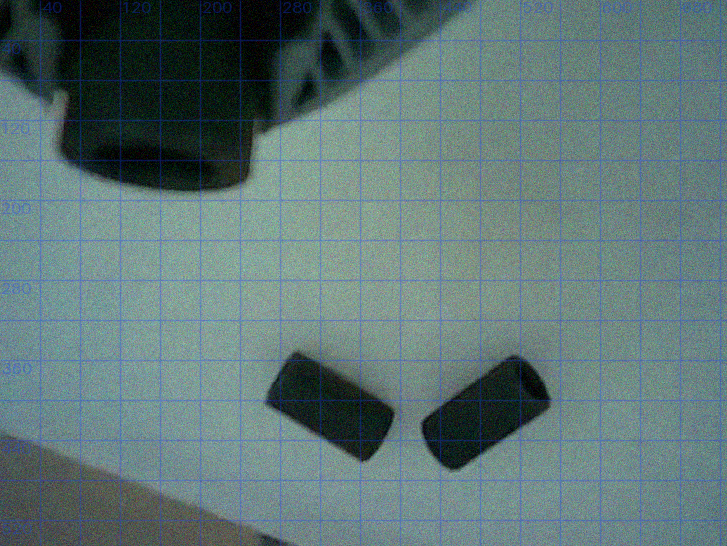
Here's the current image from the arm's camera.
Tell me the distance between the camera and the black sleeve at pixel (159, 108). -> The depth is 6.7 cm.
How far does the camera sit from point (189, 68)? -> It's about 6.7 cm away.
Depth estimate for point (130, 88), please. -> 6.6 cm.
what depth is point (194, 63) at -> It's 6.7 cm away.
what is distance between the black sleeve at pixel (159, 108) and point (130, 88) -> I get 0.4 cm.
